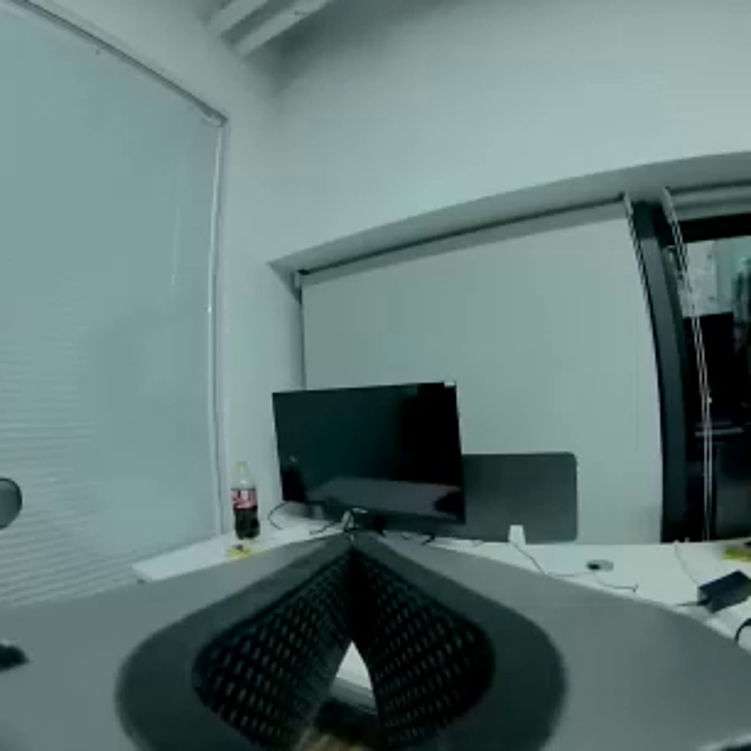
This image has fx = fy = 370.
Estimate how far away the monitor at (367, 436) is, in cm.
107.2
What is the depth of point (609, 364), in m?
0.986
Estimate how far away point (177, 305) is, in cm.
120.8
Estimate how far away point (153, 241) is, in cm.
114.0
